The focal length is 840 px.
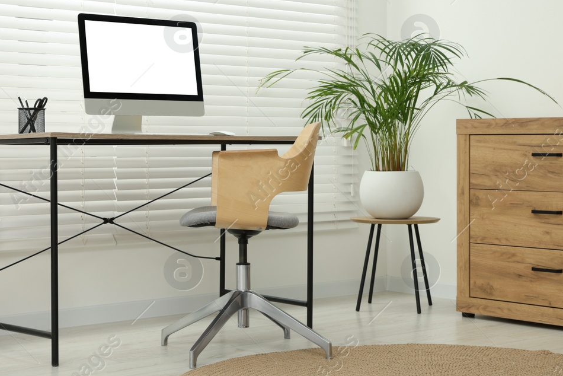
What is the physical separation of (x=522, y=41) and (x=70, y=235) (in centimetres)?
234

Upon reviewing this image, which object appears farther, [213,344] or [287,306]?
[287,306]

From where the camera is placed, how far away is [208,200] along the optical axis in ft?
13.4

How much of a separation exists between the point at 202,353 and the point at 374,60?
179 cm

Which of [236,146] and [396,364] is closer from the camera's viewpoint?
[396,364]

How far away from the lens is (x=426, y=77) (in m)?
3.98

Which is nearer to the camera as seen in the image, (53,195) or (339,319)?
(53,195)

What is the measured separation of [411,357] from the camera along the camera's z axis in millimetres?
2992

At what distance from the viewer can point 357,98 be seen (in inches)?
182

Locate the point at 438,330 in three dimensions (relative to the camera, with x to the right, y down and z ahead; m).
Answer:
(0.66, 0.60, 3.54)

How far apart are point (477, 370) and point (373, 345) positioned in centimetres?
54

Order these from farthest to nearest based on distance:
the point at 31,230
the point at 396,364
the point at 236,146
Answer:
the point at 236,146, the point at 31,230, the point at 396,364

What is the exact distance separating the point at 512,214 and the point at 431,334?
2.09 ft

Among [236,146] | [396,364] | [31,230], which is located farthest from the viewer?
[236,146]

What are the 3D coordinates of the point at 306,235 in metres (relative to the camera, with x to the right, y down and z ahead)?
(0.13, 0.25, 4.47)

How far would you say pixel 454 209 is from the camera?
14.4 ft

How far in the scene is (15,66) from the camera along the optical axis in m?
3.55

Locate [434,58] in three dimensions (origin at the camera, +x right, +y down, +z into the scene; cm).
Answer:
(74, -62, 398)

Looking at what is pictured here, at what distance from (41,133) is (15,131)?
53 cm

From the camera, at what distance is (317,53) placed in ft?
14.9

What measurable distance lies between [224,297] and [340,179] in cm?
165

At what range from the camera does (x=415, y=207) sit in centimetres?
396

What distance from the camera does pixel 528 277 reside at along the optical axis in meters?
3.57
